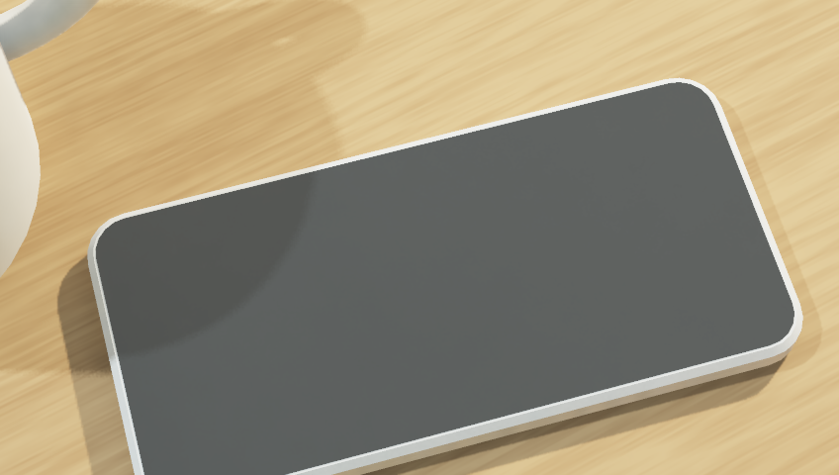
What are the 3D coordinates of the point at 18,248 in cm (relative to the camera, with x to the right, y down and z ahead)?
(-8.7, 0.2, 39.6)

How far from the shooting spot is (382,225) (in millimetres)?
389

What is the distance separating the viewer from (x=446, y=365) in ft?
1.232

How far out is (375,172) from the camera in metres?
0.395

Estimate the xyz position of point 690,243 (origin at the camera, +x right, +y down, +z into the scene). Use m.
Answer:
(0.057, 0.001, 0.387)

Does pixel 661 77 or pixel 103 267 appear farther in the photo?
pixel 661 77

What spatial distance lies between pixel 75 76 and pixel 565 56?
11.2 centimetres

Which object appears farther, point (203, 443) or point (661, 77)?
point (661, 77)

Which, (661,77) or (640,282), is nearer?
(640,282)

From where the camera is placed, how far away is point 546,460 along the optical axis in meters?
0.375

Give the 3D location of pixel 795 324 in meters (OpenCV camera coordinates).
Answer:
(0.078, 0.018, 0.380)

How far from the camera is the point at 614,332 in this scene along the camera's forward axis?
379 mm

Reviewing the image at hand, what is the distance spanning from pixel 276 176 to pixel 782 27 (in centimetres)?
12.2

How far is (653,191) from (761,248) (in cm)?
2.6

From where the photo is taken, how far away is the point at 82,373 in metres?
0.384

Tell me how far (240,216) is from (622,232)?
8.2cm

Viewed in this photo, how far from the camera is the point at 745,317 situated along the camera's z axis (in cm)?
38.0

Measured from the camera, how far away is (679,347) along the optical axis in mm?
377

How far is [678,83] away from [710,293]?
51 millimetres

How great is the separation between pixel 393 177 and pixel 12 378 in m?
0.091

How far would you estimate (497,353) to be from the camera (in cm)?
37.7
